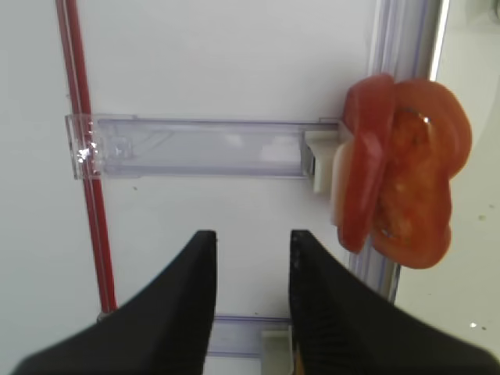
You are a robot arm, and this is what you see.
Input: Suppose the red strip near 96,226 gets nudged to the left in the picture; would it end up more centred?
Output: no
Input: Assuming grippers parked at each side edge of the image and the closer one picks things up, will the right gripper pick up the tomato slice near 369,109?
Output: yes
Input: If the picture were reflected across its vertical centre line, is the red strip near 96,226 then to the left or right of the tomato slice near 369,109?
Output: right
